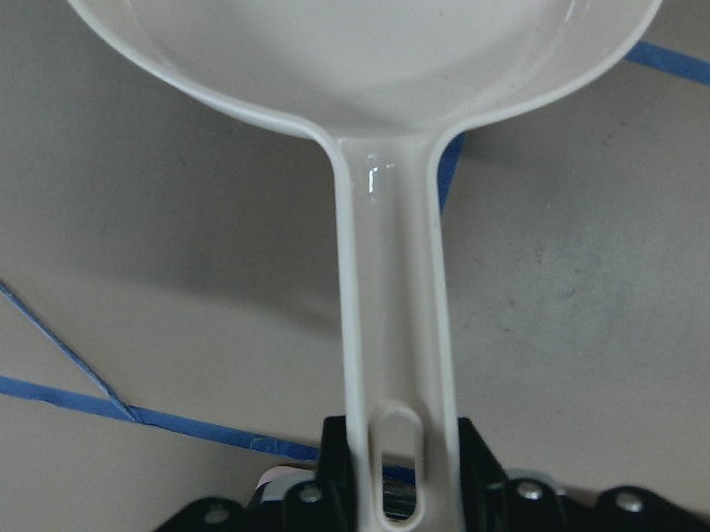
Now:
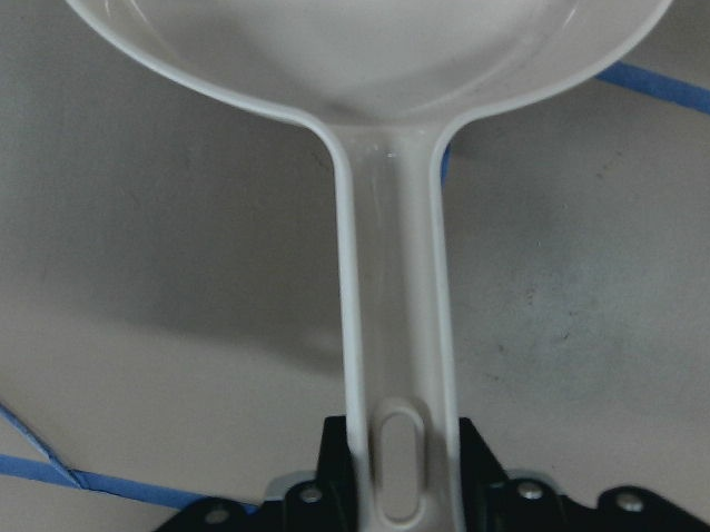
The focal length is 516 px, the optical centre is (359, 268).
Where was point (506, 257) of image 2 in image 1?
[518, 218]
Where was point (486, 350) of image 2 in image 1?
[498, 303]
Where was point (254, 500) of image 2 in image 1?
[286, 436]
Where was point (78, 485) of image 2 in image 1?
[133, 419]
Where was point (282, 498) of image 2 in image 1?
on the gripper
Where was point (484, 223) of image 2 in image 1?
[497, 186]
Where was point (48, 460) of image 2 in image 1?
[107, 396]
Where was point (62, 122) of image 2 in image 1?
[121, 94]
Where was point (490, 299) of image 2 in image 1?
[502, 257]
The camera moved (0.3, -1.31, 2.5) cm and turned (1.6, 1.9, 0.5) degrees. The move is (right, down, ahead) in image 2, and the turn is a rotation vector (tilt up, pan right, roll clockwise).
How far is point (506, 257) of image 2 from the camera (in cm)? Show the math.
Same point in image 1: (518, 218)
Lens distortion: small
Corrected for the turn = (518, 218) rotated by (-1.6, -1.9, -0.5) degrees = (499, 232)
Parallax in y = 232 − 257 = -25 px
Pixels from centre = 232 − 268 = -36 px
Depth = (focal length × move down − pixels from centre × move ahead) ÷ parallax = (516 × (-1.31) − (-36) × 2.5) ÷ (-25) = (-675.96 − (-90)) ÷ (-25) = -585.96 ÷ (-25) = 23.4 cm
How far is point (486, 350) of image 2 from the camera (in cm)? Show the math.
Same point in image 1: (498, 303)
Lens distortion: small
Corrected for the turn = (498, 303) rotated by (-1.6, -1.9, -0.5) degrees = (480, 316)
Parallax in y = 316 − 350 = -34 px
Pixels from centre = 316 − 268 = 48 px
Depth = (focal length × move down − pixels from centre × move ahead) ÷ parallax = (516 × (-1.31) − 48 × 2.5) ÷ (-34) = (-675.96 − 120) ÷ (-34) = -795.96 ÷ (-34) = 23.4 cm
